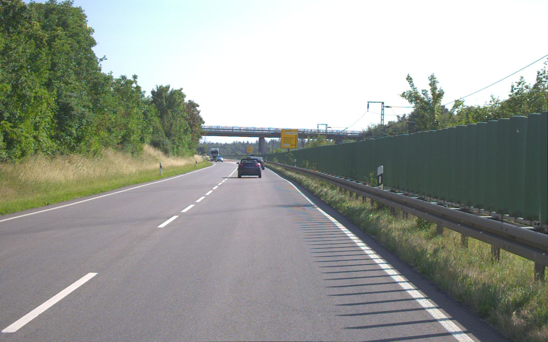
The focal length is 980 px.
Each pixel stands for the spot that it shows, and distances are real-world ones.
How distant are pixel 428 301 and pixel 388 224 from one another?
986 cm

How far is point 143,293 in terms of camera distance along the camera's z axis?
10.5m

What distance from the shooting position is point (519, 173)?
457 inches

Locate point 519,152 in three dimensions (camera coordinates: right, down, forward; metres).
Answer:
(2.94, -0.18, 11.62)

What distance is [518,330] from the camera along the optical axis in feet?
27.1

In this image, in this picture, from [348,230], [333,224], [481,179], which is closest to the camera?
[481,179]

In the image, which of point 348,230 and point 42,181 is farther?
point 42,181

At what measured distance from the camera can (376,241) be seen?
17.4 metres

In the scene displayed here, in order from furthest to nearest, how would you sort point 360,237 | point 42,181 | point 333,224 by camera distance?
point 42,181, point 333,224, point 360,237

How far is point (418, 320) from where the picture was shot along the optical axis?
9.00 meters

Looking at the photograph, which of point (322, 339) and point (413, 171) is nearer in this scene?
point (322, 339)

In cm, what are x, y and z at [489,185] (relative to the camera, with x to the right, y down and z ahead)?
(301, 25, 1353)

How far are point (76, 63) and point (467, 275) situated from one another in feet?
143

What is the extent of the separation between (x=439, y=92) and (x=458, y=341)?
24857 mm

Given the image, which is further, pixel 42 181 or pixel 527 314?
pixel 42 181

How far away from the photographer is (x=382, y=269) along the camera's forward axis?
13.1 metres

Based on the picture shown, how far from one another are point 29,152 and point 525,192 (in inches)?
1348

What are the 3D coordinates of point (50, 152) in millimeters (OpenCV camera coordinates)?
(-10938, -717, 48187)

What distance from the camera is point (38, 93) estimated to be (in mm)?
41157

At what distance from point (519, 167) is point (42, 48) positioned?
115ft

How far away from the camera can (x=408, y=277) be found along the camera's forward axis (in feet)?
40.4

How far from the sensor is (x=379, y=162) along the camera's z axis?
86.1 ft

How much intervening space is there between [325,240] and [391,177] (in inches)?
207
